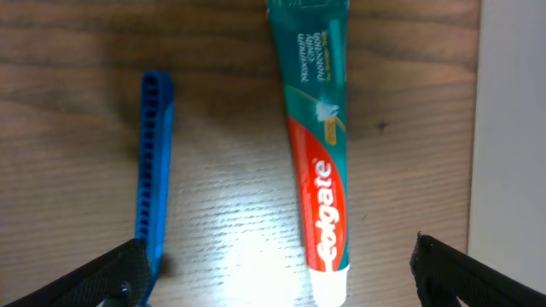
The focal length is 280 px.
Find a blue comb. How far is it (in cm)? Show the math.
Pixel: (158, 89)
Edges: (138, 188), (167, 189)
Span in the image = sqrt((167 - 138)^2 + (189 - 188)^2) = 29 px
Real span: about 1.2 cm
Depth = focal length * real span / span in the image = 280 * 1.2 / 29 = 11.6 cm
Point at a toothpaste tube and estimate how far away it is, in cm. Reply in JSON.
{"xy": [308, 21], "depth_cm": 11.1}
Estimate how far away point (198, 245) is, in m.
0.138
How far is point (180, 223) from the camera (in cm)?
13.4
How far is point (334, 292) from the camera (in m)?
0.130
